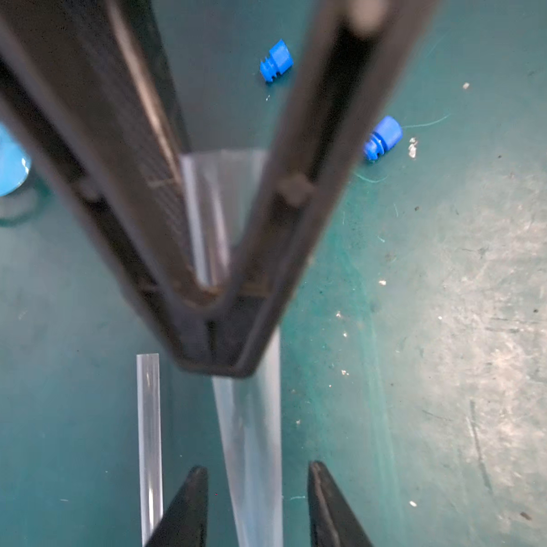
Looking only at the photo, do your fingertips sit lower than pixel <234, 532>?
no
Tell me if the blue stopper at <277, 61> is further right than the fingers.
yes
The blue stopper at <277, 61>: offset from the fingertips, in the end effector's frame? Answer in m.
right by 0.015 m; up by 0.126 m; forward by 0.187 m
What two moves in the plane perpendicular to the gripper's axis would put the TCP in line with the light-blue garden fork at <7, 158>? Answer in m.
left by 0.206 m; up by 0.068 m
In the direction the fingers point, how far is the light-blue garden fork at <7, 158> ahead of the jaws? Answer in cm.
21.3 cm
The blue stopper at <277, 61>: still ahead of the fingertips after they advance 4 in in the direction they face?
yes
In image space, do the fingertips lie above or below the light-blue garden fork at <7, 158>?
below
